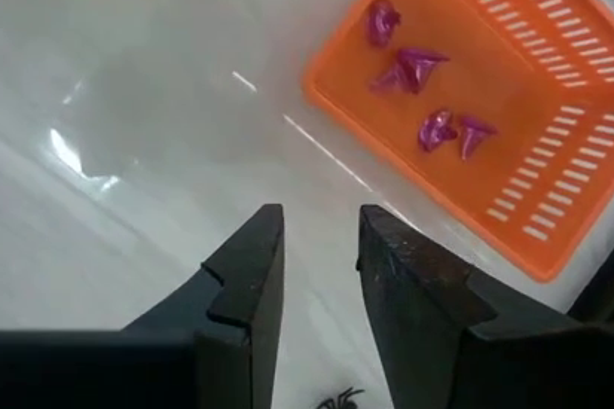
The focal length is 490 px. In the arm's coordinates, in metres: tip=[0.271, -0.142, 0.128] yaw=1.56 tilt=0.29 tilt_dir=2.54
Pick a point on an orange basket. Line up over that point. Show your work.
Orange basket: pixel (558, 140)
Where the gripper would land: (263, 156)
Gap right in the picture ~ 0.159 m
Gap up in the picture ~ 0.006 m
Picture right, in the arm's axes = (cos(yaw), sin(yaw)) = (cos(1.56), sin(1.56)) = (0.011, 1.000)
Picture up, in the arm's axes = (-sin(yaw), cos(yaw)) = (-1.000, 0.011)
Move = gap right * picture right + gap up * picture up = 0.159 * (0.011, 1.000) + 0.006 * (-1.000, 0.011) = (-0.004, 0.159) m
Goal = tip + move = (0.271, -0.142) + (-0.004, 0.159) = (0.267, 0.017) m
Distance to move = sqrt((-0.004)**2 + 0.159**2) = 0.159 m
Lined up to begin with (within 0.02 m)? 0.159 >= 0.02, so no
